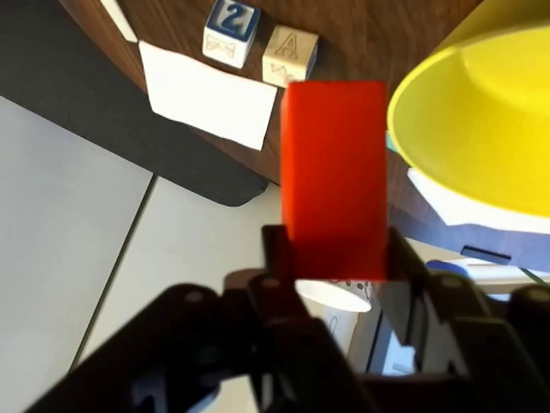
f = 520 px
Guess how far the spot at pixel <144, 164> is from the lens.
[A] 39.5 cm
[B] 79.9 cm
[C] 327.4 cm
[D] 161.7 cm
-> D
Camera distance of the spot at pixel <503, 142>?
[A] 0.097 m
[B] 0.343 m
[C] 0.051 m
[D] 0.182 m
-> B
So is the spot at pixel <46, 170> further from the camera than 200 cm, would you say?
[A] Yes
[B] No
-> B
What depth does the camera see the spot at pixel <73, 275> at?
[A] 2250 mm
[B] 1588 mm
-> B
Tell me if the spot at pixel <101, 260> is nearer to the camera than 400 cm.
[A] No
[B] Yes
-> B
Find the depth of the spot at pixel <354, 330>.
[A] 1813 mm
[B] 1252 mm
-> A
